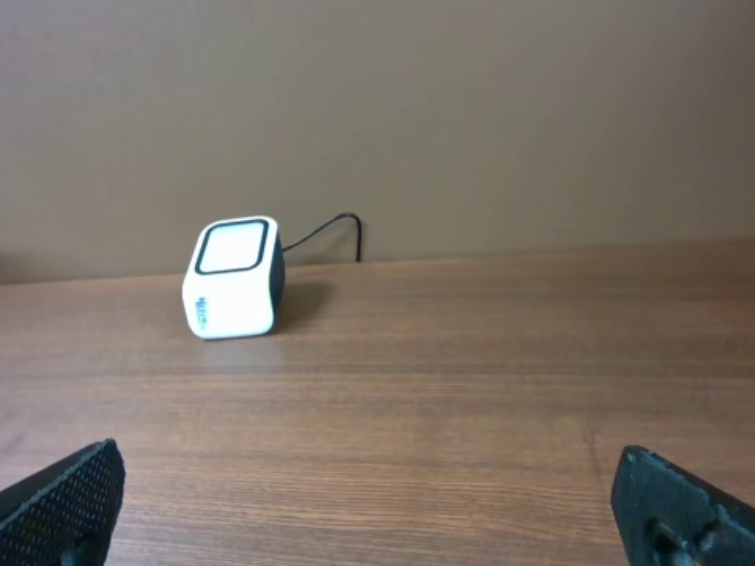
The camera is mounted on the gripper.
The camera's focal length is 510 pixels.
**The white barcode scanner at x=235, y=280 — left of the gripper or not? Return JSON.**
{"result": true}

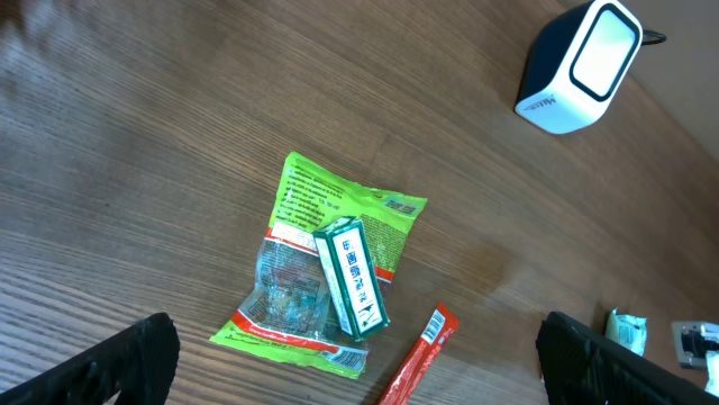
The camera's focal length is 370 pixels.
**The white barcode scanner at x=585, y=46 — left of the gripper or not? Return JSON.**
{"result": false}

